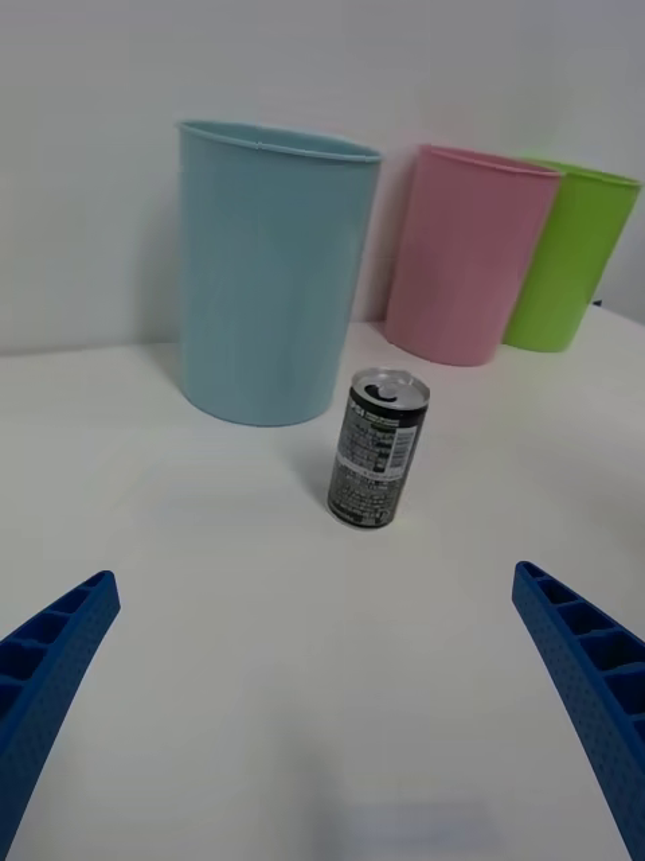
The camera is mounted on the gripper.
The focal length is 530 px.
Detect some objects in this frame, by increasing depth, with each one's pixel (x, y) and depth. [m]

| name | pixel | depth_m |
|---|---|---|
| black beverage can | [386, 412] | 0.326 |
| light blue bin | [274, 222] | 0.374 |
| pink bin | [475, 222] | 0.558 |
| green bin | [591, 209] | 0.627 |

